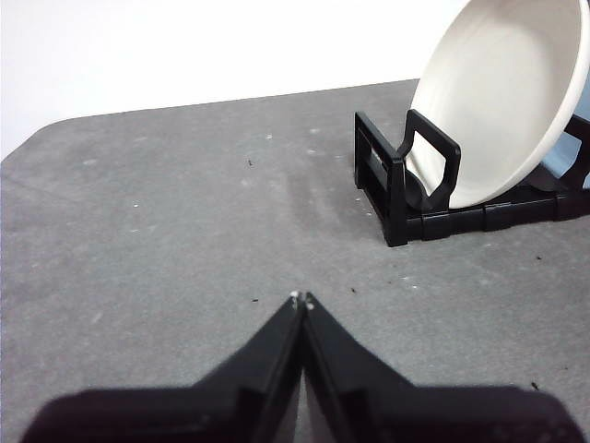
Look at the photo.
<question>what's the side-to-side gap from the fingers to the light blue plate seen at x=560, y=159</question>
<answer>25.0 cm to the right</answer>
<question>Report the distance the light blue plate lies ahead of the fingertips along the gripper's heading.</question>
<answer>28.9 cm</answer>
